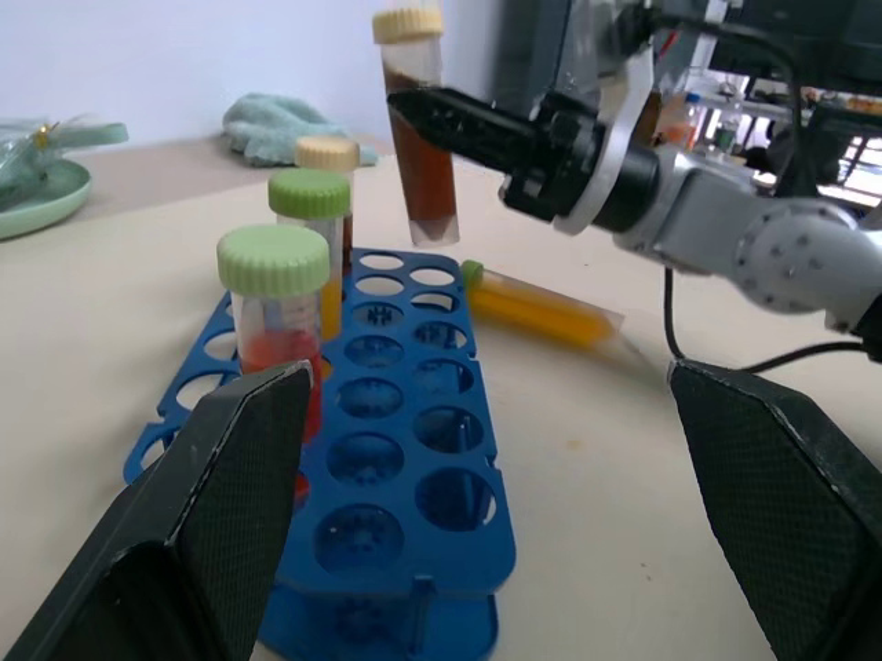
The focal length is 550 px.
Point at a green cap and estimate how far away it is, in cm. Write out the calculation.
Pixel: (265, 260)
Opposite edges: (218, 260), (328, 260)
Size in pixels = 328 - 218 = 110 px
Actual size ≈ 3.2 cm
Distance = focal length × actual size / size in pixels = 550 × 3.2 / 110 = 16.0 cm
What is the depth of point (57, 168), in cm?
45.5
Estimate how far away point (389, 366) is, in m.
0.242
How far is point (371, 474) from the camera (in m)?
0.192
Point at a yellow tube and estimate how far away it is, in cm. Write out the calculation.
Pixel: (500, 299)
Opposite edges: (526, 333), (543, 289)
Size in pixels = √((543 - 526)² + (333 - 289)²) = 47 px
Actual size ≈ 3.2 cm
Distance = focal length × actual size / size in pixels = 550 × 3.2 / 47 = 37.4 cm
